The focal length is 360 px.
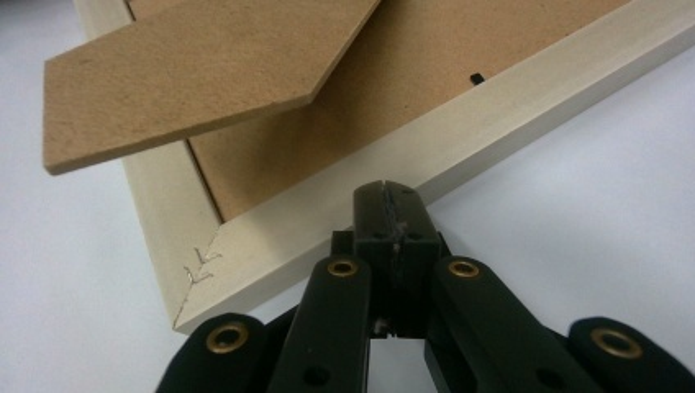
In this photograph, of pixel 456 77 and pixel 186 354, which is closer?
pixel 186 354

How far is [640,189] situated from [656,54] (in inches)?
2.73

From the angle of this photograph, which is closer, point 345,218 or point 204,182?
point 345,218

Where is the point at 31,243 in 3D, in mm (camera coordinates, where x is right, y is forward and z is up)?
(-145, 163, -22)

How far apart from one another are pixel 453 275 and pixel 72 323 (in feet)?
0.505

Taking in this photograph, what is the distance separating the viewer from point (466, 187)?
0.468ft

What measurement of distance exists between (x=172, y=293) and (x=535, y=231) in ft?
0.425

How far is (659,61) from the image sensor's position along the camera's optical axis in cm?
16.5

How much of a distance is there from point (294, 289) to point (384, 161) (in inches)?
2.22

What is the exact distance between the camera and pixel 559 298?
12.5cm

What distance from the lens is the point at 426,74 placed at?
0.169 m

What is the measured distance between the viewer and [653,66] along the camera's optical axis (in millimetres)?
165

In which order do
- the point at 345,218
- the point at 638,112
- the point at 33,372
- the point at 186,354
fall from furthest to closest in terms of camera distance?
the point at 638,112 → the point at 33,372 → the point at 345,218 → the point at 186,354

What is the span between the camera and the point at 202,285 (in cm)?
10.5

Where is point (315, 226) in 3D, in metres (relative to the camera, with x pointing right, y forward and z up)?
(-0.010, 0.115, -0.010)

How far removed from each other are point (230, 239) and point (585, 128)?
15.4 centimetres

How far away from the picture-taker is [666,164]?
144 mm

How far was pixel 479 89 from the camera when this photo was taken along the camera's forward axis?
16.3 centimetres

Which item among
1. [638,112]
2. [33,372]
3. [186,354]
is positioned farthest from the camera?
[638,112]

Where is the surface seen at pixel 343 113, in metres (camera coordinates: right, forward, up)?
(-0.002, 0.168, 0.039)

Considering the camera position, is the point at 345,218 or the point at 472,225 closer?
the point at 345,218

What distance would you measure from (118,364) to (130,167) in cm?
8.3

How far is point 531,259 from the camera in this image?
5.21 inches
